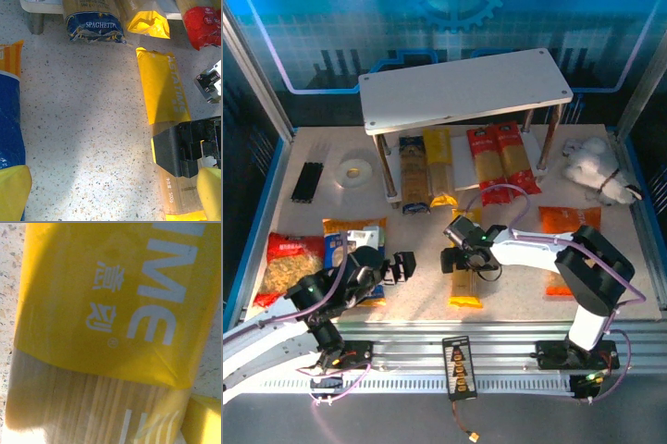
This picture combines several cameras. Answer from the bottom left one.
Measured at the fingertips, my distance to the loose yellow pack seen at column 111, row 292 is 6.0 centimeters.
